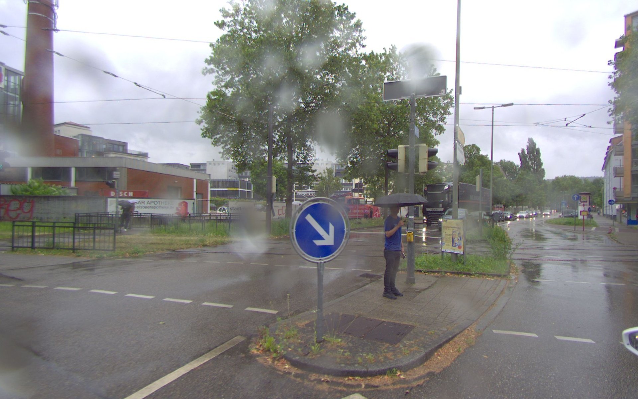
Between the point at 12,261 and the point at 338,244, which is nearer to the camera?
the point at 338,244

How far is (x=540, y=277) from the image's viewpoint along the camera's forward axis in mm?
7811

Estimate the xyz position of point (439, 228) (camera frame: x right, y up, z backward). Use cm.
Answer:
(322, -70, -892)

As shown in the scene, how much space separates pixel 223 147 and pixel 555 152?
96.7 feet

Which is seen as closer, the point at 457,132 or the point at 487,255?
the point at 457,132

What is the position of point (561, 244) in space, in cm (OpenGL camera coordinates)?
(2194, -377, -2985)

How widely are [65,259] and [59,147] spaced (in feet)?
205

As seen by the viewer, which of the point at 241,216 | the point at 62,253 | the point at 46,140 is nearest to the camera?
the point at 62,253

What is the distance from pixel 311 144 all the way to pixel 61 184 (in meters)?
19.9

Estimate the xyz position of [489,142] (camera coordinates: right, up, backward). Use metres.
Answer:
(11.08, 3.78, -21.57)

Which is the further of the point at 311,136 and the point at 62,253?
the point at 311,136

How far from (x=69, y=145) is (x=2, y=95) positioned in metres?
19.9

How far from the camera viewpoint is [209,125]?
20.7 metres

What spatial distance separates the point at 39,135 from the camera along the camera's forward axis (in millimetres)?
45481

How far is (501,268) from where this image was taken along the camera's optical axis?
27.6 feet

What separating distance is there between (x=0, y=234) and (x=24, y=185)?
31.3 ft

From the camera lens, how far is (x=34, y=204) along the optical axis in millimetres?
21158

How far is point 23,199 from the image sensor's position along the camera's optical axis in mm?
20991

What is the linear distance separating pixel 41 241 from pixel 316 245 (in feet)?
38.5

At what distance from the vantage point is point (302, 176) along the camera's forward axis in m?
22.2

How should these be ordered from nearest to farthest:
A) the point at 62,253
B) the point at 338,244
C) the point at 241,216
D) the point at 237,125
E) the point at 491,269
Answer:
the point at 338,244
the point at 491,269
the point at 62,253
the point at 237,125
the point at 241,216

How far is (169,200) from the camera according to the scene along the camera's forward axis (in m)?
24.5

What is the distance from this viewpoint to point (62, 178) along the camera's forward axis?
88.5 feet
